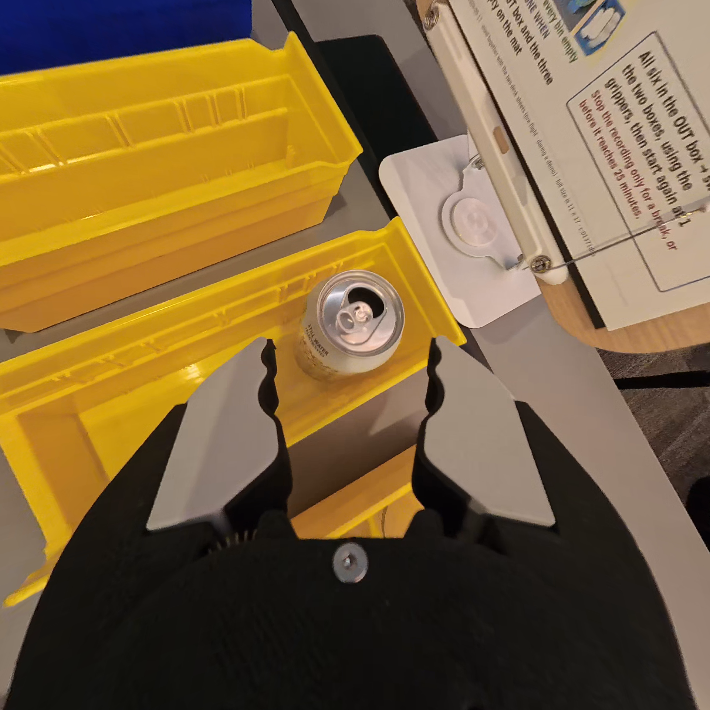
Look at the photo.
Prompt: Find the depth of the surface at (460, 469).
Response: I'd say 70 millimetres.

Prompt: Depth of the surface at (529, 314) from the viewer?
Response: About 367 millimetres from the camera.

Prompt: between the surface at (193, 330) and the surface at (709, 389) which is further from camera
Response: It would be the surface at (709, 389).

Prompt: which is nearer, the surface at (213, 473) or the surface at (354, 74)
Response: The surface at (213, 473) sits closer.

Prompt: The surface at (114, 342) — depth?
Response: It's about 173 millimetres away.

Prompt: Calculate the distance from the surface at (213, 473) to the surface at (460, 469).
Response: Somewhere around 58 millimetres.

